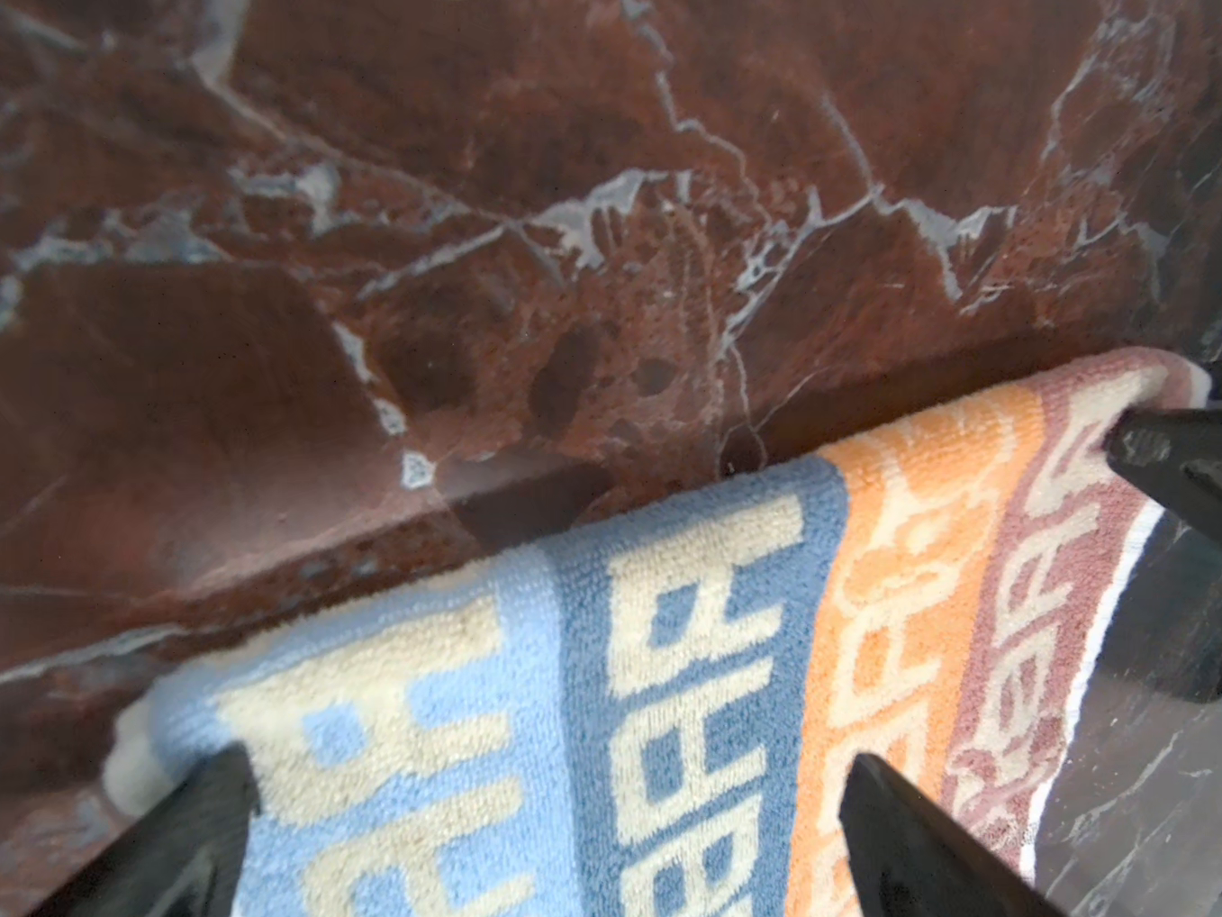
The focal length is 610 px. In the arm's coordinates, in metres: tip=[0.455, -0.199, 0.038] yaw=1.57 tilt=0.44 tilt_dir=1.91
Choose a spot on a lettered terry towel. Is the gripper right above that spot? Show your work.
Lettered terry towel: pixel (556, 741)
Where the gripper would land: (500, 719)
Error right in the picture ≈ 0.011 m
Error up in the picture ≈ -0.010 m
Picture right, in the arm's axes = (cos(yaw), sin(yaw)) = (cos(1.57), sin(1.57)) = (0.001, 1.000)
Picture up, in the arm's axes = (-sin(yaw), cos(yaw)) = (-1.000, 0.001)
Move = error right * picture right + error up * picture up = 0.011 * (0.001, 1.000) + (-0.010) * (-1.000, 0.001) = (0.010, 0.011) m
Goal = tip + move = (0.455, -0.199) + (0.010, 0.011) = (0.465, -0.188) m
Length of the move = sqrt(0.010^2 + 0.011^2) = 0.015 m
Lined up (within 0.02 m)? 0.015 < 0.02, so yes
